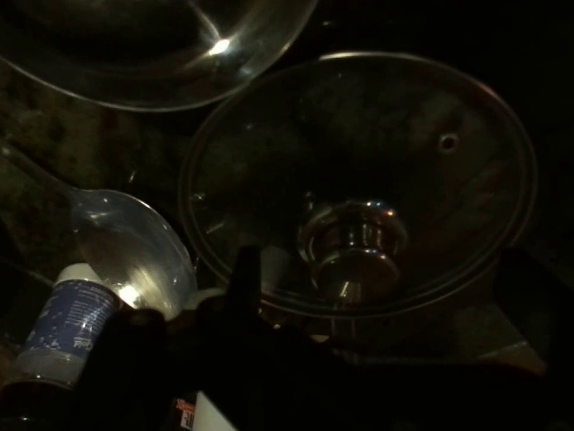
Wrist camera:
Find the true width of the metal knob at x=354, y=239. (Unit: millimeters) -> Approximately 52 mm.
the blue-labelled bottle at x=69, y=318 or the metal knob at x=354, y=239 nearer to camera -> The metal knob.
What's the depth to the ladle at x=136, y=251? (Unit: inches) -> Around 10.1 in.
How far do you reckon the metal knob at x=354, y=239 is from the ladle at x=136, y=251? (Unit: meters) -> That's roughly 0.128 m.
